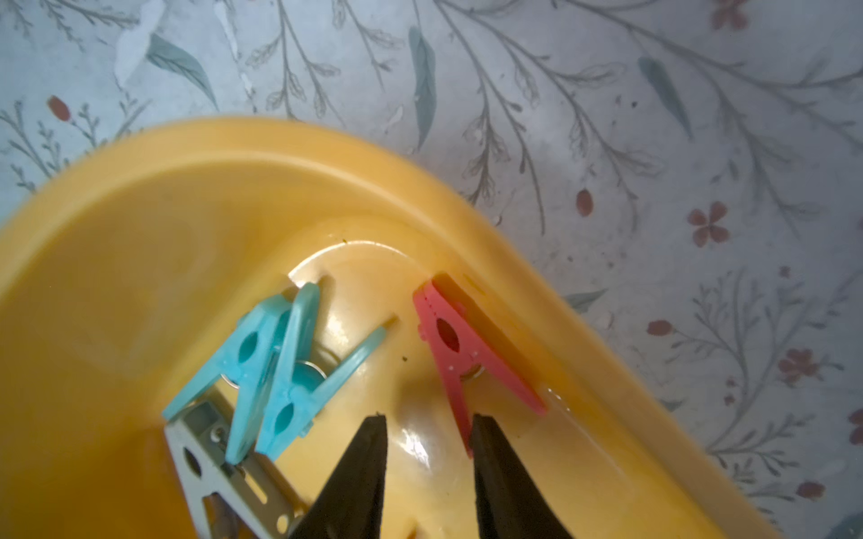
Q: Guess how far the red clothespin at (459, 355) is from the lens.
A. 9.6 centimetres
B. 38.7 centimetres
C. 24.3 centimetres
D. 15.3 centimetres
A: A
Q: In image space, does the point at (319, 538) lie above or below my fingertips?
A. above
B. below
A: B
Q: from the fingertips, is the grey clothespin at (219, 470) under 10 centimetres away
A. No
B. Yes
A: B
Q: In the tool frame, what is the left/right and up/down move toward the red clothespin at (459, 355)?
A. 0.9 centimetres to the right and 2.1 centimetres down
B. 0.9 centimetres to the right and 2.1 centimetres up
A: B
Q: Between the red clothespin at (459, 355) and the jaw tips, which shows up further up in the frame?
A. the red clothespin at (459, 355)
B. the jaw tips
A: A
